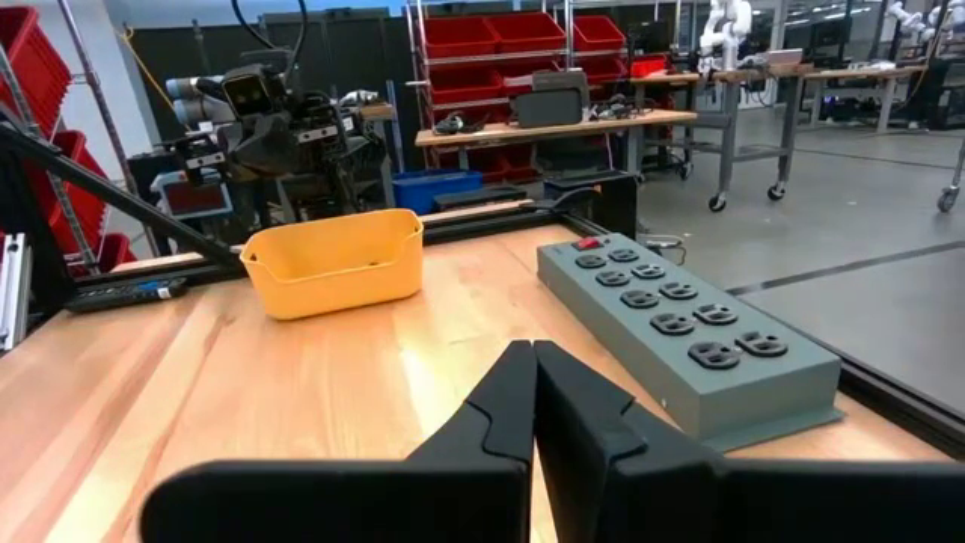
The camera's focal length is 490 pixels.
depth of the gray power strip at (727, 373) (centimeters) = 32.1
